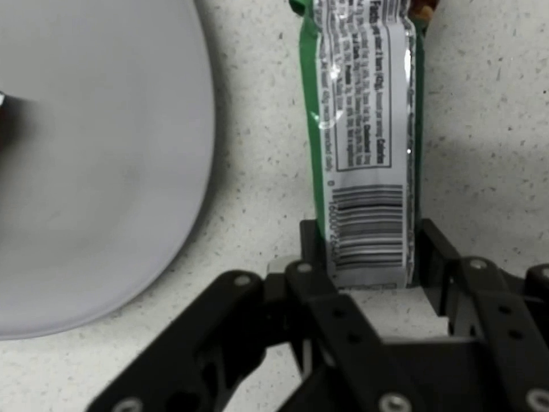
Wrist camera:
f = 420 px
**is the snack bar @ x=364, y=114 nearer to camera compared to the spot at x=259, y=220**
yes

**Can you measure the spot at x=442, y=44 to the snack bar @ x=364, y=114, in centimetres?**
That's roughly 7 centimeters.

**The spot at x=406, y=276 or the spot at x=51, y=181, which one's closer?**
Looks like the spot at x=406, y=276.

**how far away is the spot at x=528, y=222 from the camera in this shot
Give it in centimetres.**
It's 21 centimeters away.

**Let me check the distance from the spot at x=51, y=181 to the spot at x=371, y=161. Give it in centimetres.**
They're about 16 centimeters apart.

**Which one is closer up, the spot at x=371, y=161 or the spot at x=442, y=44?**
Going with the spot at x=371, y=161.

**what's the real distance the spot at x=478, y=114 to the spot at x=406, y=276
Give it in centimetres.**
It comes to 9 centimeters.

